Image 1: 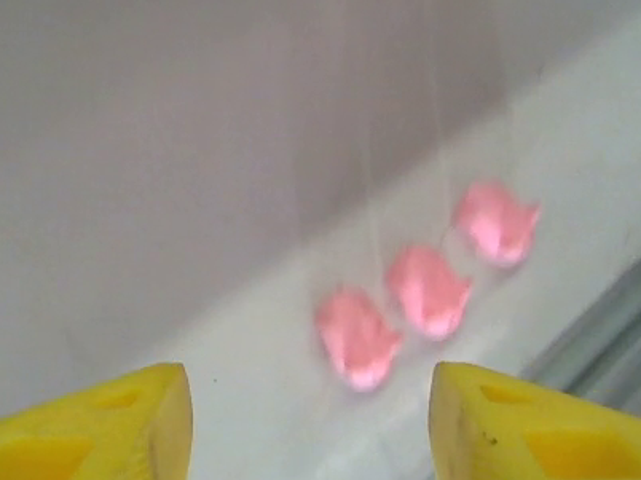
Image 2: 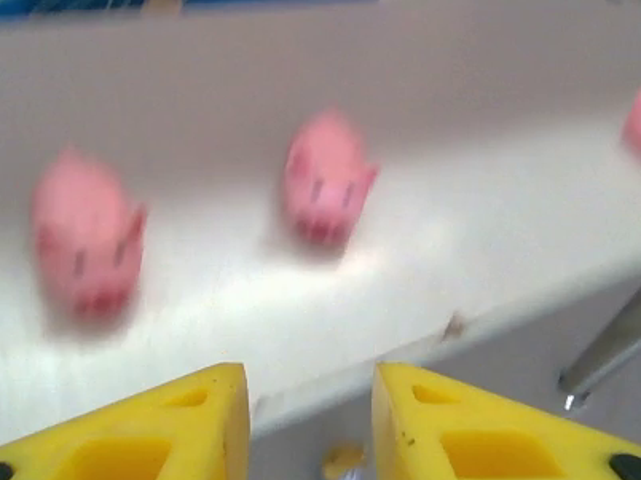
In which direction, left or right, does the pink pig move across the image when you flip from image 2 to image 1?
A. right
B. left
A
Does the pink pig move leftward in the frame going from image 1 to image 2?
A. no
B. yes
B
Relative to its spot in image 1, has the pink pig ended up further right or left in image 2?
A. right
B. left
B
